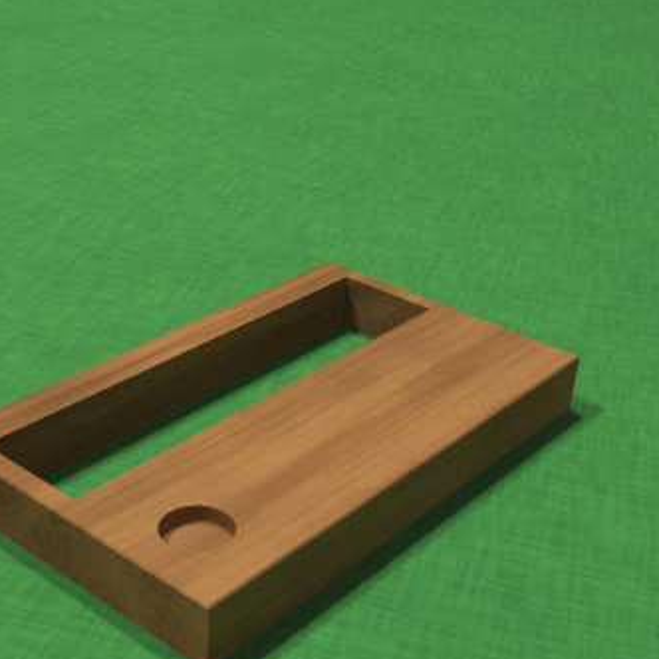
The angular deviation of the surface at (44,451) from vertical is 0 degrees.
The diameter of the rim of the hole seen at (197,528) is 0.016 meters.
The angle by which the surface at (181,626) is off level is 90 degrees.
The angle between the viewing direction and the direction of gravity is 63 degrees.
